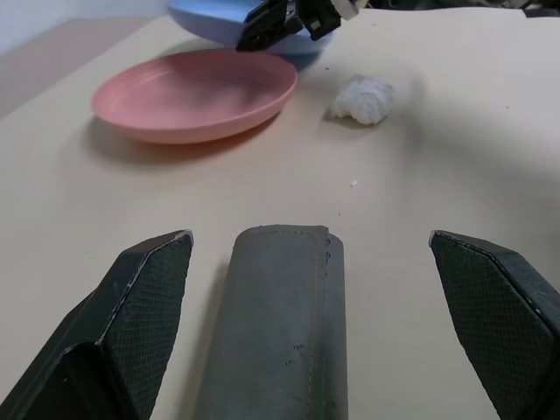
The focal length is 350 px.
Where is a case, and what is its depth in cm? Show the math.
Location: (284, 325)
Edges: (216, 322), (345, 322)
Apparent span = 345 - 216 = 129 px
Actual span: about 6.1 cm
Depth = focal length * actual span / apparent span = 350 * 6.1 / 129 = 16.6 cm
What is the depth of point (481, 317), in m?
0.076
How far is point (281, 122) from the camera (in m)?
0.326
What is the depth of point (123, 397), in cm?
6.2
